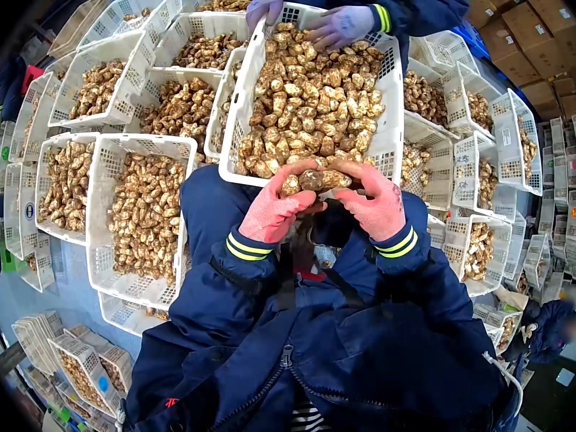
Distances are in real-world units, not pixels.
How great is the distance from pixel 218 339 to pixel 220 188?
0.849ft

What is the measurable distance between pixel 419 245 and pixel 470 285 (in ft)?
2.950

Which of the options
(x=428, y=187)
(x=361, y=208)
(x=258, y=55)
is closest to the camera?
(x=361, y=208)

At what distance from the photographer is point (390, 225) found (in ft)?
0.869

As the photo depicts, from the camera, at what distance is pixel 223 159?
365 mm

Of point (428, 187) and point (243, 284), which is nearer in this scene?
point (243, 284)

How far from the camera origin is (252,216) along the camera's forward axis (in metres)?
0.299

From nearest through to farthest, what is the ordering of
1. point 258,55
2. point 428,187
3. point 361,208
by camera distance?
point 361,208, point 258,55, point 428,187

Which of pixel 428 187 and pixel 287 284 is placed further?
pixel 428 187

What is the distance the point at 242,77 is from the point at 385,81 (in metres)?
0.358

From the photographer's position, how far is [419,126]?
77.9cm

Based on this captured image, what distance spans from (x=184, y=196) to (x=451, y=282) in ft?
1.628

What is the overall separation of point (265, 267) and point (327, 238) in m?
0.435

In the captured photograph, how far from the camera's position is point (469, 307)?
10.91 inches

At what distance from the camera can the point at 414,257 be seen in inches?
10.36

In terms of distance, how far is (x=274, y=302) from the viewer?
14.39 inches

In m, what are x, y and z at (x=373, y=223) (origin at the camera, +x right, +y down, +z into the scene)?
(0.111, 0.010, 0.275)

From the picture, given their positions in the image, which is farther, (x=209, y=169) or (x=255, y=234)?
(x=209, y=169)

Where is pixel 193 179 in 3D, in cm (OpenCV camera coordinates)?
(-18.0, -6.8, 38.9)

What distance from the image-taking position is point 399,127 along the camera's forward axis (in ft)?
1.337

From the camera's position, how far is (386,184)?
0.855 feet

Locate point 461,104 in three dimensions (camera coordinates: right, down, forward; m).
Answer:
(0.745, -0.488, 0.649)

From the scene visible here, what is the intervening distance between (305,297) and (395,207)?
21.7cm
